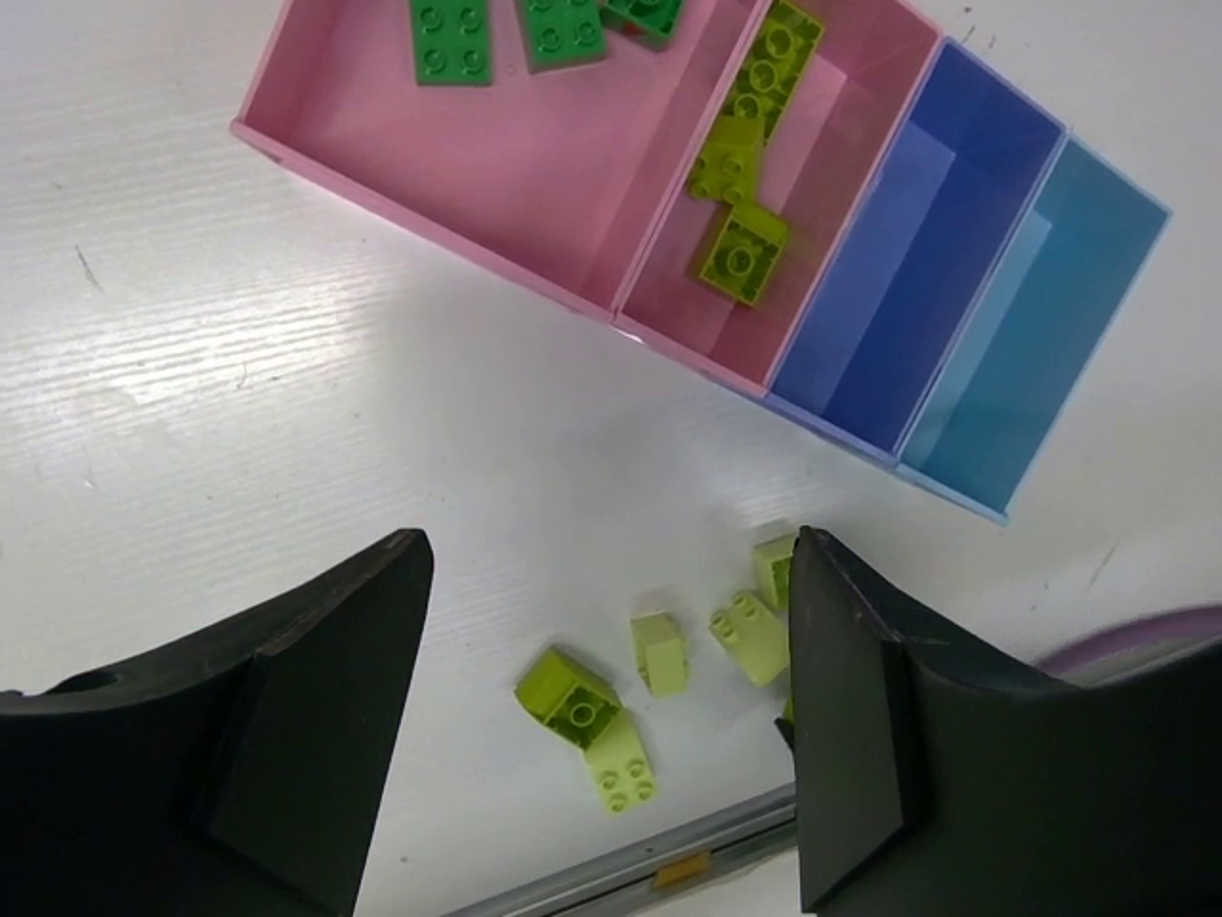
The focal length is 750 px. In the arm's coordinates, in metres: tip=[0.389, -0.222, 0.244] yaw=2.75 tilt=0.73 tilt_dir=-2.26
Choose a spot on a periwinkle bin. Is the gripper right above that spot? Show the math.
Periwinkle bin: at (898, 268)
Going straight down, the gripper lands at: (481, 413)
Gap right in the image ~ 0.220 m
Gap up in the image ~ 0.073 m
Image right, in the arm's axes = (cos(yaw), sin(yaw)) = (cos(2.75), sin(2.75)) = (-0.924, 0.382)
Image up, in the arm's axes = (-sin(yaw), cos(yaw)) = (-0.382, -0.924)
Move = gap right * image right + gap up * image up = 0.220 * (-0.924, 0.382) + 0.073 * (-0.382, -0.924) = (-0.231, 0.017) m
Goal = tip + move = (0.389, -0.222) + (-0.231, 0.017) = (0.158, -0.205) m
Distance to move = sqrt((-0.231)**2 + 0.017**2) = 0.232 m
Lined up (within 0.02 m)? 0.232 >= 0.02, so no
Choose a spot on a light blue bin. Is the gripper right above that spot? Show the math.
Light blue bin: at (1032, 327)
Going straight down, the gripper lands at: (481, 413)
Gap right in the image ~ 0.288 m
Gap up in the image ~ 0.043 m
Image right, in the arm's axes = (cos(yaw), sin(yaw)) = (cos(2.75), sin(2.75)) = (-0.924, 0.382)
Image up, in the arm's axes = (-sin(yaw), cos(yaw)) = (-0.382, -0.924)
Move = gap right * image right + gap up * image up = 0.288 * (-0.924, 0.382) + 0.043 * (-0.382, -0.924) = (-0.283, 0.070) m
Goal = tip + move = (0.389, -0.222) + (-0.283, 0.070) = (0.106, -0.152) m
Distance to move = sqrt((-0.283)**2 + 0.070**2) = 0.292 m
Lined up (within 0.02 m)? 0.292 >= 0.02, so no
